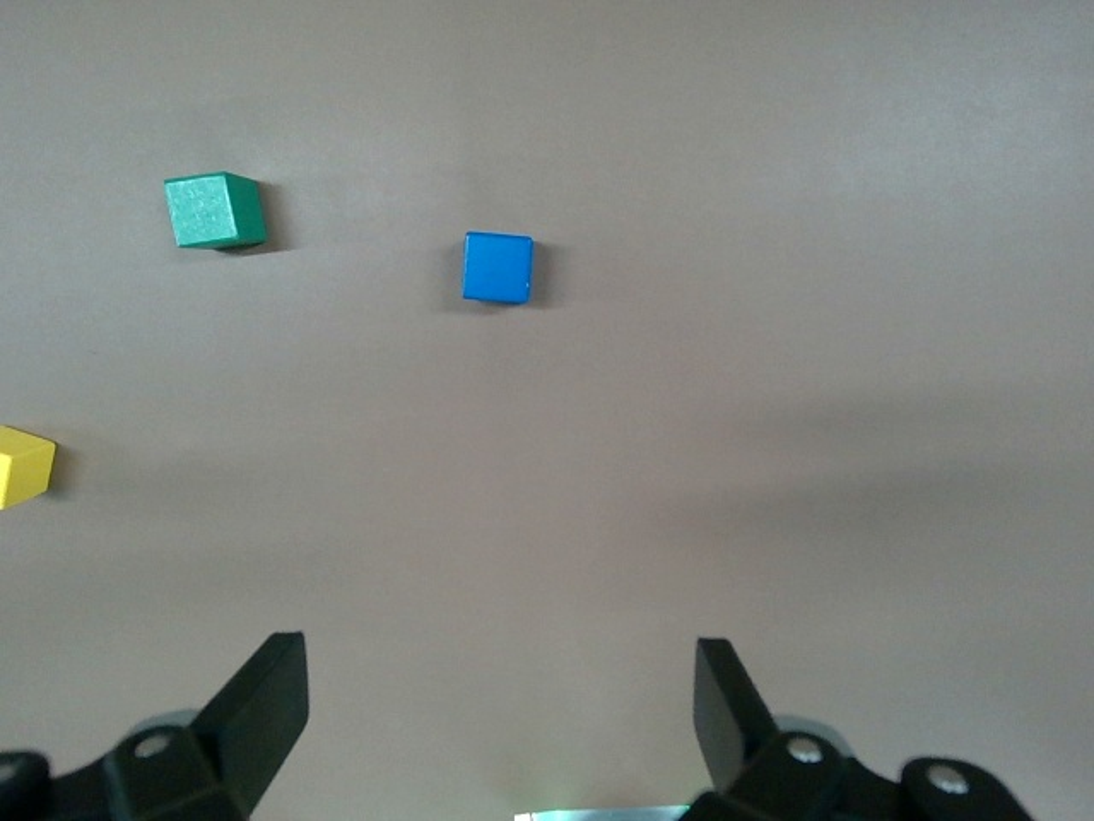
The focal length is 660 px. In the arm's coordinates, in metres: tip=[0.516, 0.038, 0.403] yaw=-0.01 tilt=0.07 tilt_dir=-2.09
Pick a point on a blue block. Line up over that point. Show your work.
Blue block: at (496, 257)
Spot straight below the gripper: (550, 397)
Error right in the image ~ -0.037 m
Error up in the image ~ 0.115 m
Image right, in the arm's axes = (cos(yaw), sin(yaw)) = (cos(-0.01), sin(-0.01)) = (1.000, -0.010)
Image up, in the arm's axes = (-sin(yaw), cos(yaw)) = (0.010, 1.000)
Move = error right * image right + error up * image up = -0.037 * (1.000, -0.010) + 0.115 * (0.010, 1.000) = (-0.036, 0.115) m
Target = tip + move = (0.516, 0.038) + (-0.036, 0.115) = (0.480, 0.153) m
Length of the move = sqrt((-0.036)**2 + 0.115**2) = 0.121 m
Lined up already (within 0.02 m)? 0.121 >= 0.02, so no
